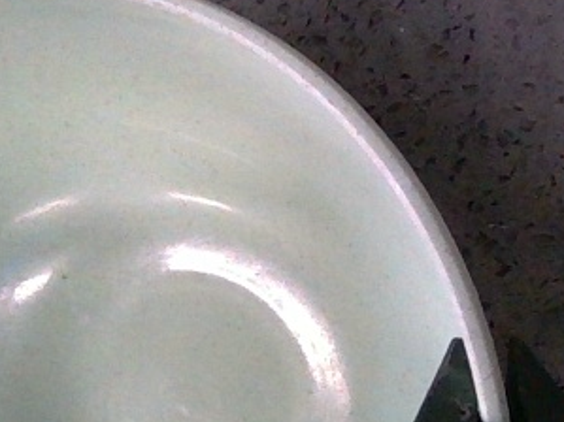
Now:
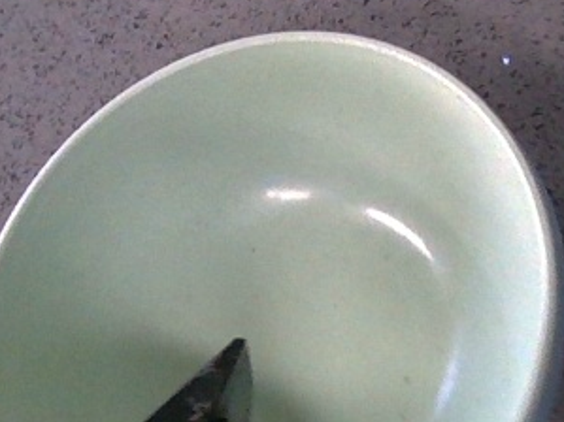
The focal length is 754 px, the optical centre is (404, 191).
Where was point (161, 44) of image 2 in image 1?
out of view
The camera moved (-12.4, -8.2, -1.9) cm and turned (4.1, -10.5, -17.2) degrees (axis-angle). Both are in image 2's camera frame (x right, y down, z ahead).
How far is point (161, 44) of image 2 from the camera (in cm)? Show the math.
In image 1: out of view, so can't triangulate
Depth: about 28.5 cm
